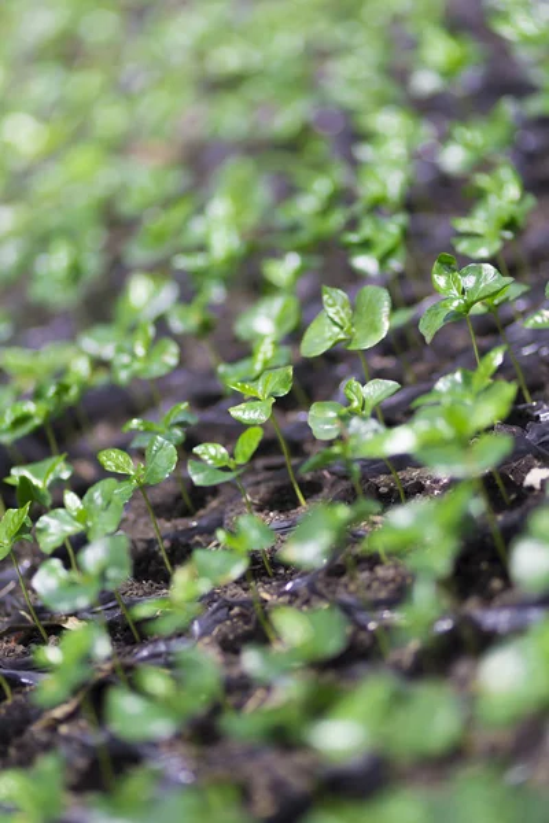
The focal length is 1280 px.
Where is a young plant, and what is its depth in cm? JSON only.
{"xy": [266, 410], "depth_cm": 67.1}
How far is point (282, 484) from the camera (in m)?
0.771
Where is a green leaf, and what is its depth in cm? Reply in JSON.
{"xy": [142, 711], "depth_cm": 54.3}
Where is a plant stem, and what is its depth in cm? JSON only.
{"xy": [287, 460], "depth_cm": 71.3}
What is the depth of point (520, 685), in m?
0.503
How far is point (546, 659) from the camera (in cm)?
50.5
